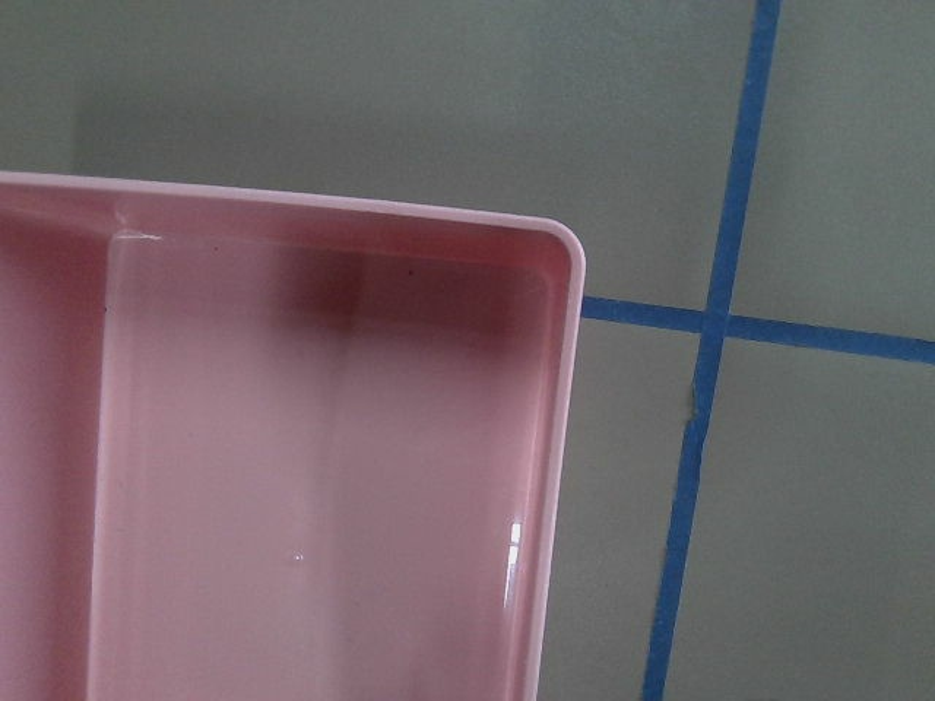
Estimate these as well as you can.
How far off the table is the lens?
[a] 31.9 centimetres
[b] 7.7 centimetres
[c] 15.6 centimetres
[a]
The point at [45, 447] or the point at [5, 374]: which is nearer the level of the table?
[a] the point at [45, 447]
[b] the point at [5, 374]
[a]
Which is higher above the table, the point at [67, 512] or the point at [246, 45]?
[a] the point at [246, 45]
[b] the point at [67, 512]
[b]
